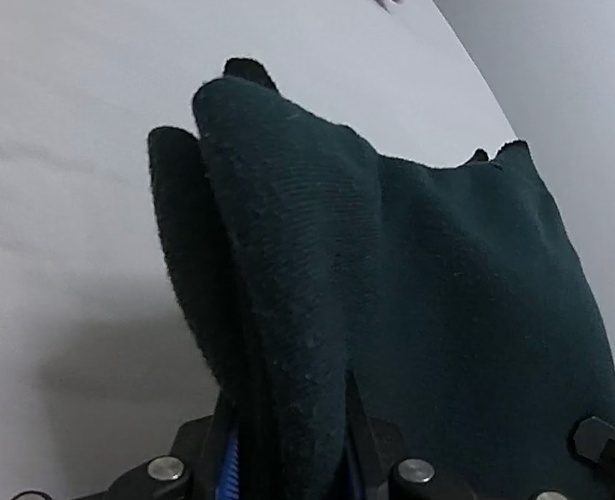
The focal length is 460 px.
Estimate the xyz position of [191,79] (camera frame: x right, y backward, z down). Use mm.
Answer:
(-93, -346, -140)

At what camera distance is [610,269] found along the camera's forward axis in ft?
4.336

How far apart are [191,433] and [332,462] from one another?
0.101 feet

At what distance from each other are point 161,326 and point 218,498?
17.8 centimetres

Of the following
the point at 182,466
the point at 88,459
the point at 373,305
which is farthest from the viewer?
the point at 88,459

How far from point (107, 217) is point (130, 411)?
111 millimetres

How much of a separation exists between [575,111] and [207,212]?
1.784 m

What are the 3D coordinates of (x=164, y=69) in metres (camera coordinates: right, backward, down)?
(-0.112, -0.331, -0.144)

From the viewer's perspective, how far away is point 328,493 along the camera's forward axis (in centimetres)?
8.7

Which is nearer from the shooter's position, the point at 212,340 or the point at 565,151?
the point at 212,340

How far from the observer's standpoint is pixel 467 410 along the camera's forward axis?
6.22 inches

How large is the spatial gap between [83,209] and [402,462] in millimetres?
224

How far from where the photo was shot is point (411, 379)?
0.146m

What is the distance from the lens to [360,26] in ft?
2.144

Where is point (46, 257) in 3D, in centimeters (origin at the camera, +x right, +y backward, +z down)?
(-13.6, -21.0, 0.4)

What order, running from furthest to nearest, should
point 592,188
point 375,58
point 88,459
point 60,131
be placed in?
1. point 592,188
2. point 375,58
3. point 60,131
4. point 88,459

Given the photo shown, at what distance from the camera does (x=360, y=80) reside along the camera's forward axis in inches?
21.58

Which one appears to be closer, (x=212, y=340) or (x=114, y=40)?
(x=212, y=340)

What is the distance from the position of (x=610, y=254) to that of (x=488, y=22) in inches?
45.26

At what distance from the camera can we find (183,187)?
0.392 feet

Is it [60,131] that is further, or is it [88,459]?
[60,131]

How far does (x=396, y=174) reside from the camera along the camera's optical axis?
0.182m

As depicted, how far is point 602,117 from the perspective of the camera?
137.3 cm
